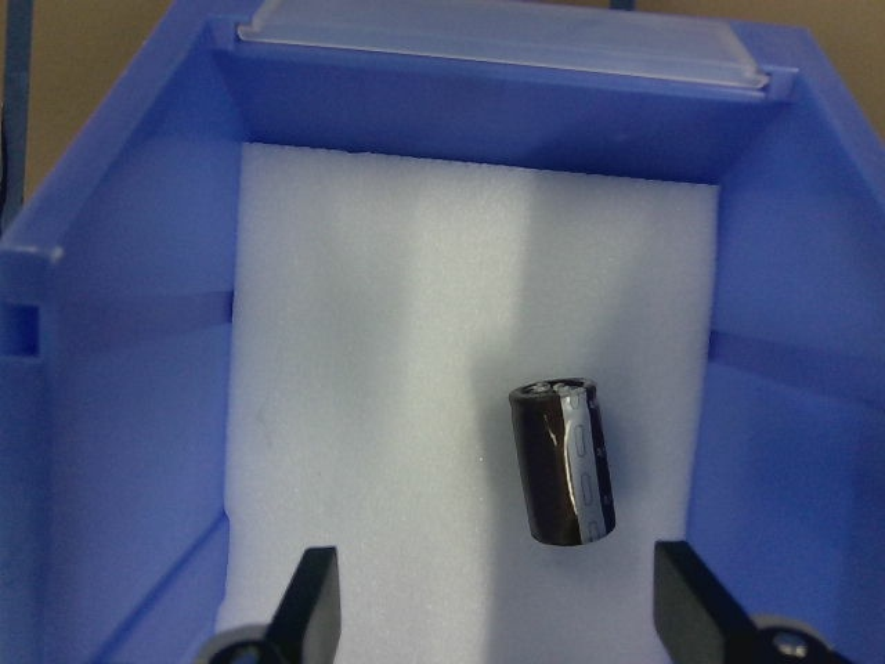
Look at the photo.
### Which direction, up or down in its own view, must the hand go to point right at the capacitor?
Up

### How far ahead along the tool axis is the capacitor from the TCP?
Approx. 71mm

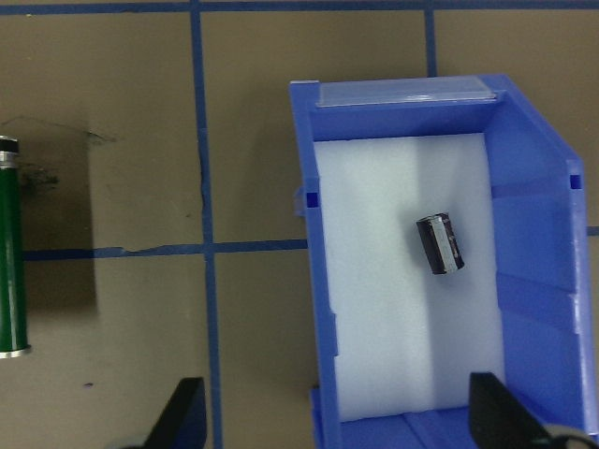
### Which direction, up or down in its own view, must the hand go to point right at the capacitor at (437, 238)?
Up

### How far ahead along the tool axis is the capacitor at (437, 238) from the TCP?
Approx. 267mm

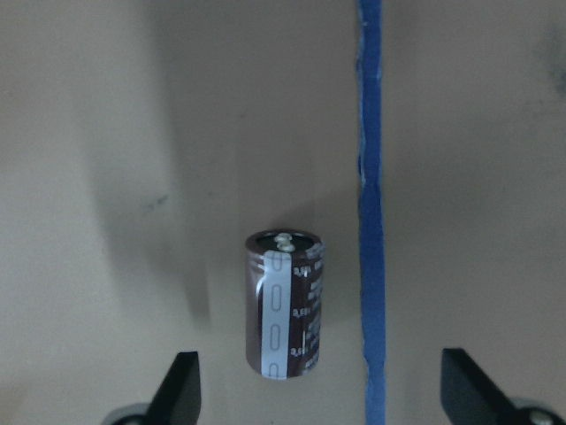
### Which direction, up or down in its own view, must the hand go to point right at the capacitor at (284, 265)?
Up

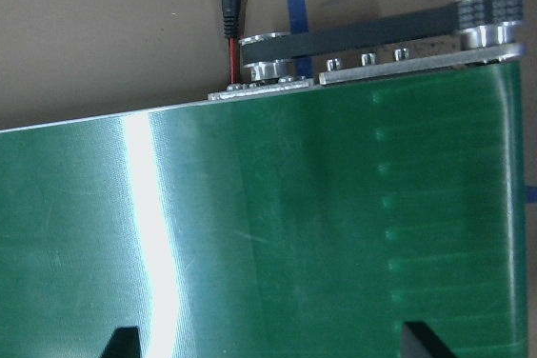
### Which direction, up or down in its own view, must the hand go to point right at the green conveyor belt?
Up

